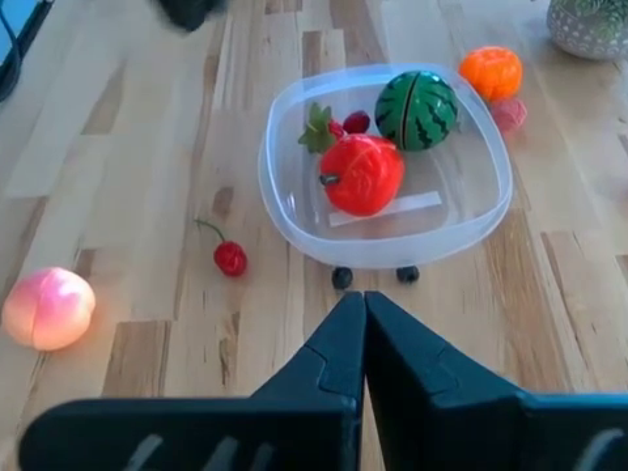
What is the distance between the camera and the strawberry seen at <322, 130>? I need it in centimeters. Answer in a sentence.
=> The strawberry seen at <322, 130> appears at a camera distance of 35.1 centimeters.
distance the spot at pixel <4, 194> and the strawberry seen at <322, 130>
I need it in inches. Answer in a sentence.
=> From the spot at pixel <4, 194> to the strawberry seen at <322, 130> it is 11.3 inches.
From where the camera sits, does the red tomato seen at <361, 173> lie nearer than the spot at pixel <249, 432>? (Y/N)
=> N
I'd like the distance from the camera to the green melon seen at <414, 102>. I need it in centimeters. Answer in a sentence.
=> Seen from the camera, the green melon seen at <414, 102> lies at a depth of 31.8 centimeters.
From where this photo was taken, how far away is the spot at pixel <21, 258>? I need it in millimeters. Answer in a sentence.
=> The spot at pixel <21, 258> lies at roughly 341 millimeters from the camera.
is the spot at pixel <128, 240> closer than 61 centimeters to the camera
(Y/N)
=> Y
